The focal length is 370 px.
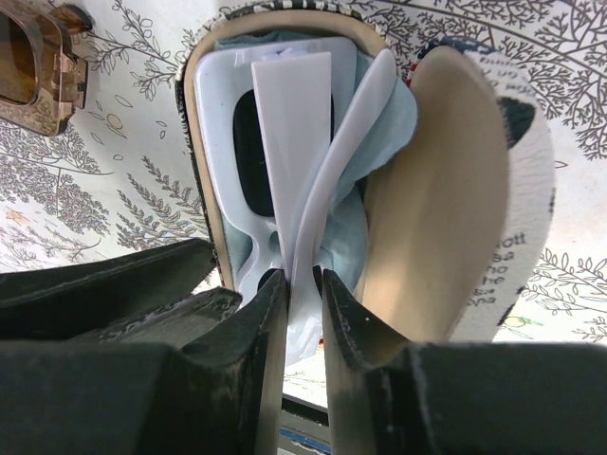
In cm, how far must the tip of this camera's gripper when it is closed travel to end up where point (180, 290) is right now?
5.1

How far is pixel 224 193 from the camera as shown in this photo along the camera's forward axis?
0.376 ft

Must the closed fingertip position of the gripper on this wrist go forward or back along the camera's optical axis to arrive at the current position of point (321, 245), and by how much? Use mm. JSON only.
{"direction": "back", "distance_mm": 20}

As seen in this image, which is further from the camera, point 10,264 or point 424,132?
point 10,264

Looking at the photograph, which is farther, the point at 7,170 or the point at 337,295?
the point at 7,170

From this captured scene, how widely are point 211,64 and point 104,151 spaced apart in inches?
4.67

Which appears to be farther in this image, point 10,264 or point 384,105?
point 10,264

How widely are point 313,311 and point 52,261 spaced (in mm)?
255

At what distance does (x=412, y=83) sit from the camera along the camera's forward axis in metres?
0.107

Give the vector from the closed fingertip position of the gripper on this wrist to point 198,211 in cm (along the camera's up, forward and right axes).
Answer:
(2.9, 3.8, -5.3)

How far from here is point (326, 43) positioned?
0.090m

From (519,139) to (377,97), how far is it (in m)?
0.039

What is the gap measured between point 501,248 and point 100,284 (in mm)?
129

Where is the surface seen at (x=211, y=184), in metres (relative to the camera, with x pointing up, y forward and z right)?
(0.014, 0.114, -0.029)

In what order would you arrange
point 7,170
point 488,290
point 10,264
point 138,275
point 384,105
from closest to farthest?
point 488,290, point 384,105, point 138,275, point 7,170, point 10,264

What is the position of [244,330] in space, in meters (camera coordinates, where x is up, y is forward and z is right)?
(-0.023, 0.085, -0.014)

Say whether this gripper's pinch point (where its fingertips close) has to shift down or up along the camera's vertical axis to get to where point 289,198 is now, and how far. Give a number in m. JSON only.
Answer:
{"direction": "up", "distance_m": 0.029}

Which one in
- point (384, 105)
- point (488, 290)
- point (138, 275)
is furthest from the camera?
point (138, 275)

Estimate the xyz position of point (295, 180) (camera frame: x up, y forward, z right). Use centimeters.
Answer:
(1.4, 10.4, -0.3)

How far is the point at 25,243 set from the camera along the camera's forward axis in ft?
0.945

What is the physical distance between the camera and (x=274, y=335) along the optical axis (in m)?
0.083

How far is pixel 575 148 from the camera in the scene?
0.107m

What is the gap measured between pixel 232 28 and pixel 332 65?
2.5 cm

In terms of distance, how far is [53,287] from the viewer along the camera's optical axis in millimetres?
130

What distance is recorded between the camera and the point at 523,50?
9.6 centimetres

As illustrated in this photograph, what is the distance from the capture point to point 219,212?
0.123 meters

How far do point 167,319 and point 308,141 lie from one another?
74mm
